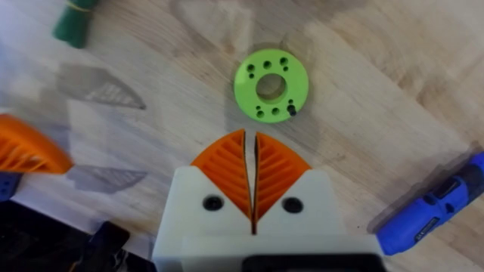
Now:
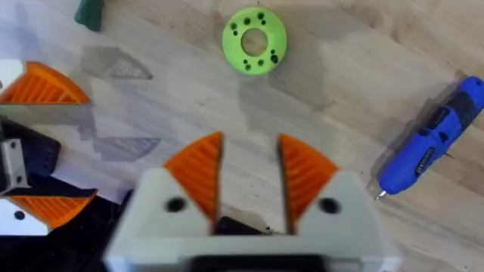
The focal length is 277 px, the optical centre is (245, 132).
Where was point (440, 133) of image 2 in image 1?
[447, 204]
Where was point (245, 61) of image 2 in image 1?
[258, 107]
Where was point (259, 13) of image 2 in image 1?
[281, 57]
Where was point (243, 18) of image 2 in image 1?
[263, 61]
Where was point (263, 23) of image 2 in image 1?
[285, 69]
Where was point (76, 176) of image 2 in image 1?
[41, 201]
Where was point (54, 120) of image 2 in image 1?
hidden
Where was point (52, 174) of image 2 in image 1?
[12, 198]
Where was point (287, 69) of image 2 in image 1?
[302, 120]
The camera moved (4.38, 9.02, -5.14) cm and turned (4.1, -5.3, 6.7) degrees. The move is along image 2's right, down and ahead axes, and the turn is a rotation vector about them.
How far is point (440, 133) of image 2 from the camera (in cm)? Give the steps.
Match in image 1: (447, 204)
Lens distortion: small
With the camera's turn undone = (447, 204) rotated by (-4.1, 5.3, -6.7) degrees = (503, 204)
Disparity in y = 204 − 133 = 71 px
Pixels from centre = 204 − 132 = 72 px
Depth = (focal length × move down − pixels from centre × move ahead) / disparity = (277 × 9.02 − 72 × (-5.14)) / 71 = (2498.54 − (-370.08)) / 71 = 2868.62 / 71 = 40.4 cm
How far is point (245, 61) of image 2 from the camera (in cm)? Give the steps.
Match in image 1: (258, 107)
Lens distortion: small
With the camera's turn undone = (258, 107) rotated by (-4.1, 5.3, -6.7) degrees = (282, 124)
Disparity in y = 124 − 61 = 63 px
Pixels from centre = 124 − 132 = -8 px
Depth = (focal length × move down − pixels from centre × move ahead) / disparity = (277 × 9.02 − (-8) × (-5.14)) / 63 = (2498.54 − 41.12) / 63 = 2457.42 / 63 = 39.0 cm
